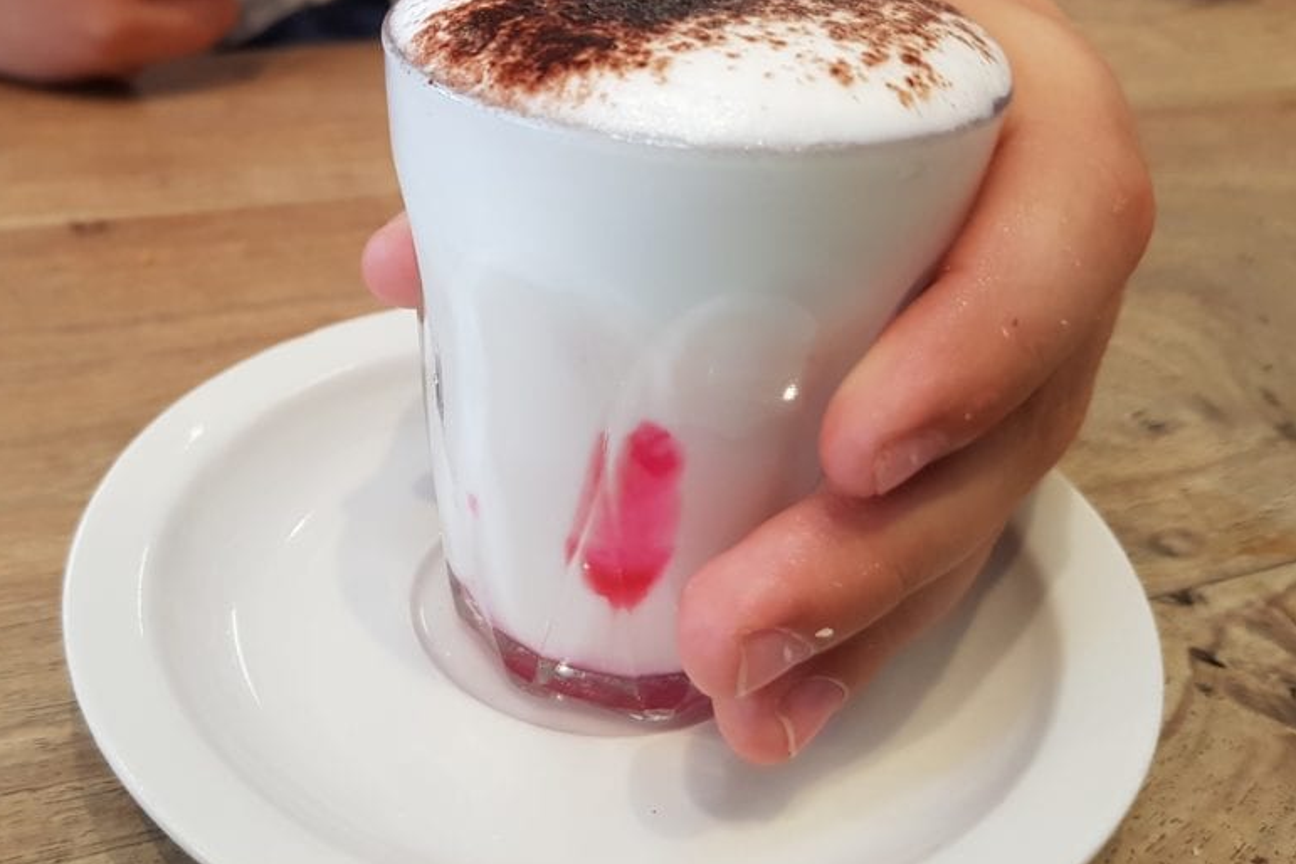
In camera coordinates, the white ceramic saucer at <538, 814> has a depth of 271 millimetres.
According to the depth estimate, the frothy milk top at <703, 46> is 249 millimetres from the camera.
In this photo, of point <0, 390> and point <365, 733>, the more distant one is point <0, 390>.
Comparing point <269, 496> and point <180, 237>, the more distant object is point <180, 237>.
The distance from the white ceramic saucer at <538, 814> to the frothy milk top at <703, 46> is 98 millimetres.
